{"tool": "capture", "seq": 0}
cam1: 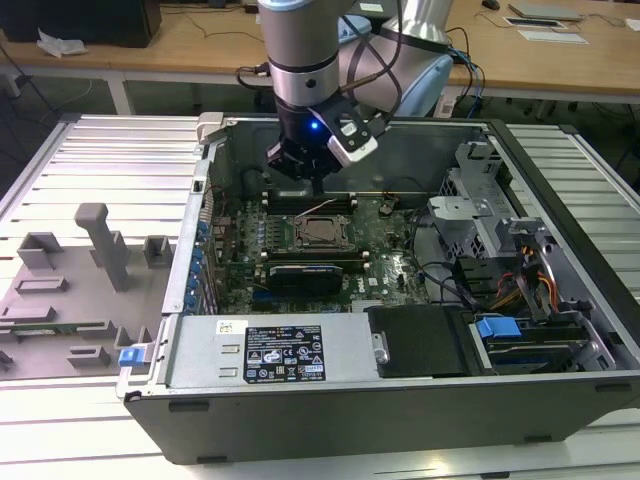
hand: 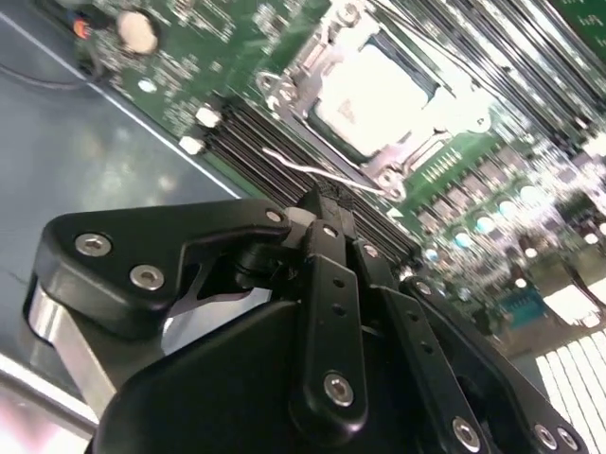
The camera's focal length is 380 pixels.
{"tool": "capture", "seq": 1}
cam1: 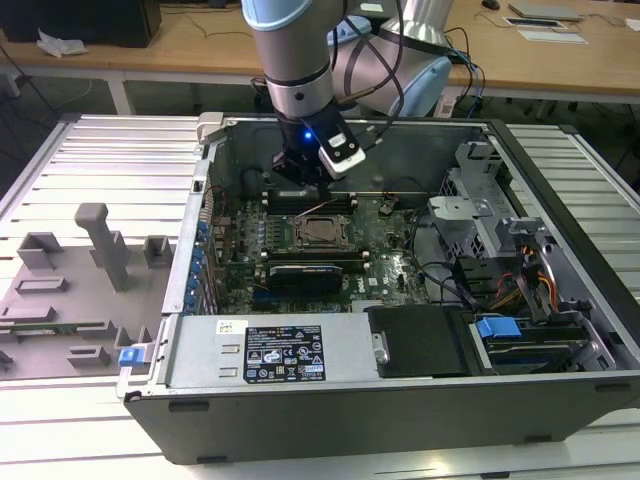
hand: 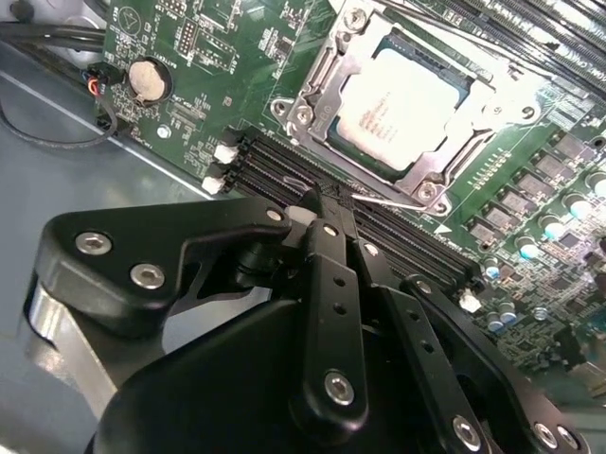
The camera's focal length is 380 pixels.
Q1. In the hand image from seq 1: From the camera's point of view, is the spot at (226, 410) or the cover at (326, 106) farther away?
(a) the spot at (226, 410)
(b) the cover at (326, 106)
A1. b

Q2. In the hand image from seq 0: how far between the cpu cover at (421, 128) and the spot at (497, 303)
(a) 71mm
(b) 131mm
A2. b

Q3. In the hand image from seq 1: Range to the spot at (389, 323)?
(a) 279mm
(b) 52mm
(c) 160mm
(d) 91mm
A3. d

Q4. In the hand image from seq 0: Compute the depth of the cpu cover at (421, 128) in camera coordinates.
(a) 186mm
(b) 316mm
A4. a

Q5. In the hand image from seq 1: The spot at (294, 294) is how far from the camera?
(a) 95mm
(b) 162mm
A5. a

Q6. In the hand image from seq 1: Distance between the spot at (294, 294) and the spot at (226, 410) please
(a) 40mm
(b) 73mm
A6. a

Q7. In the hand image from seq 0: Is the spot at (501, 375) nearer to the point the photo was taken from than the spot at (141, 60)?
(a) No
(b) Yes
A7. b

